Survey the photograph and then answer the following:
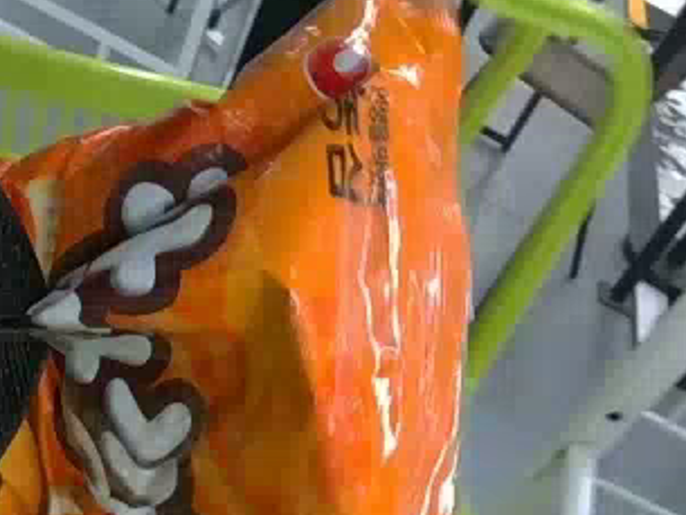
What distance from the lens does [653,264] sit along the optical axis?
2.521 m

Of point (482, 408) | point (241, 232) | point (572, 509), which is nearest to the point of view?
point (241, 232)

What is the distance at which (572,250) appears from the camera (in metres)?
2.520

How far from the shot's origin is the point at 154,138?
19.3 cm

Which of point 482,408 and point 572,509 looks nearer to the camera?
point 572,509

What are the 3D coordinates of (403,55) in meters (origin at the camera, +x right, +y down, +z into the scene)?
(0.013, -0.042, 0.188)

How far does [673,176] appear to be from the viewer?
10.512ft

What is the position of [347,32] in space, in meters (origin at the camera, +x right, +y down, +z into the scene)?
(0.001, -0.046, 0.185)

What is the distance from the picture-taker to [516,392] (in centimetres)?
195.2

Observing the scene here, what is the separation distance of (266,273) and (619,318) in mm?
2329

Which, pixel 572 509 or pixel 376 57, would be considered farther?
pixel 572 509

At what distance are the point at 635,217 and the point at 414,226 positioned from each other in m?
2.812

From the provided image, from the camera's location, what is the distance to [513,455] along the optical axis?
180.0 cm

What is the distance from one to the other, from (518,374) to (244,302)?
6.298 ft

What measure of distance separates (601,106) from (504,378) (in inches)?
26.67

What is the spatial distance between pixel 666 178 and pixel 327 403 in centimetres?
324.4

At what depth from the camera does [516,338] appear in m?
2.107

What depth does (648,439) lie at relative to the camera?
1.996 m

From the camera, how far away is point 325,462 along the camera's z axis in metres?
0.145

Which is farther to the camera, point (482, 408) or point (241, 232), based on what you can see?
point (482, 408)

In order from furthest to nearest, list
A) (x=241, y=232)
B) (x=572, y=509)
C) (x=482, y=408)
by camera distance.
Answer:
(x=482, y=408) → (x=572, y=509) → (x=241, y=232)

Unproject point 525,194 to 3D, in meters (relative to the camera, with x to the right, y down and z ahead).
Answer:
(0.533, -0.182, 2.612)
